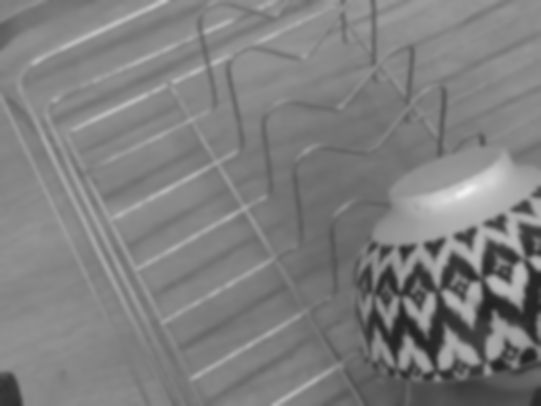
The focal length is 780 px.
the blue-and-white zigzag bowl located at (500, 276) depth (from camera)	27.5 cm
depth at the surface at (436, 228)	29.5 cm
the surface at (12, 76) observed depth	45.7 cm
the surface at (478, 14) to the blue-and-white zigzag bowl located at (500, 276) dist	25.2 cm
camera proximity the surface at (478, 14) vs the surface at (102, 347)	the surface at (102, 347)
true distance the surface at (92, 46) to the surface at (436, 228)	26.5 cm
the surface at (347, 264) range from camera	41.1 cm
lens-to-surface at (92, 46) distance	46.7 cm
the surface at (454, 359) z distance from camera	27.7 cm
